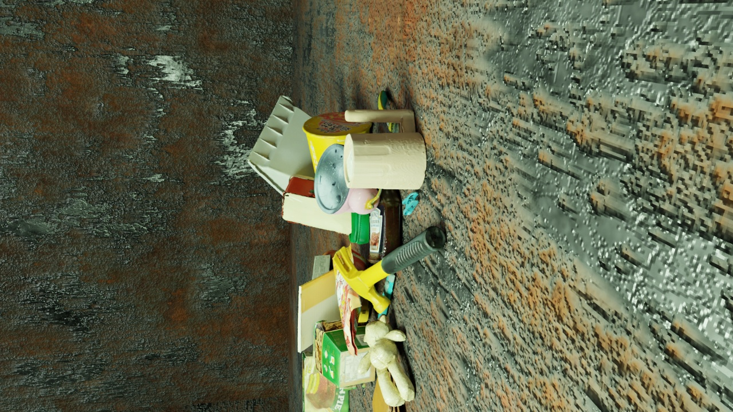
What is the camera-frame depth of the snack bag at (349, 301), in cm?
101.2
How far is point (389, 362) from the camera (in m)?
0.82
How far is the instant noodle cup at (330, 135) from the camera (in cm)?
106.4
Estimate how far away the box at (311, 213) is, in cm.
108.2
